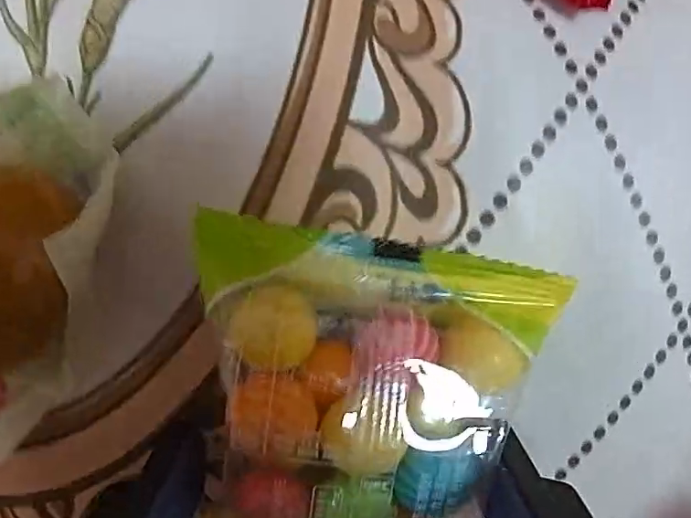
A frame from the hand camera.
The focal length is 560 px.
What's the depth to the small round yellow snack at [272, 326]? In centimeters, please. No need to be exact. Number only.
8

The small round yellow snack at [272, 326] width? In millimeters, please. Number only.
14

